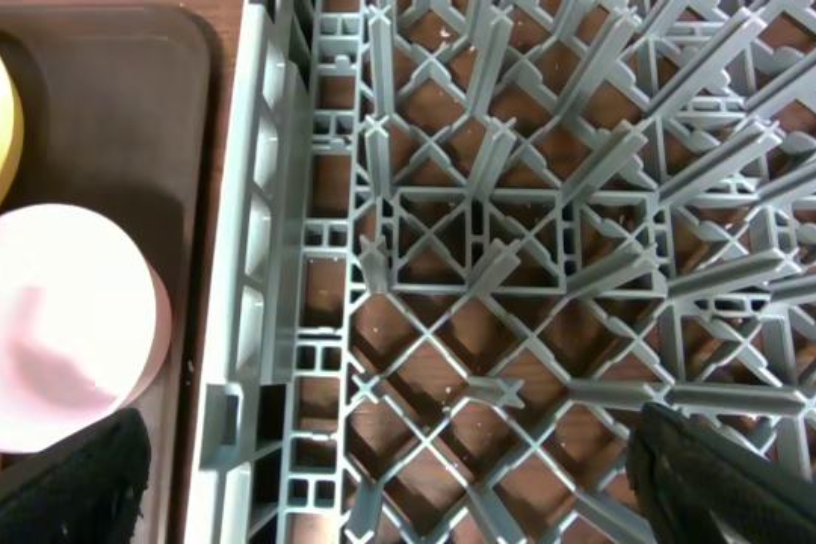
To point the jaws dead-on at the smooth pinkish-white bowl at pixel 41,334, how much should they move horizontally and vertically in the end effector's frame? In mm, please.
left by 193 and down by 77

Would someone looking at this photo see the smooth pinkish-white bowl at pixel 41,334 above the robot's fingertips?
yes

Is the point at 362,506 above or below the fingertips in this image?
below

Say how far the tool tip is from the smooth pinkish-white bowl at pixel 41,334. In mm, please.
264

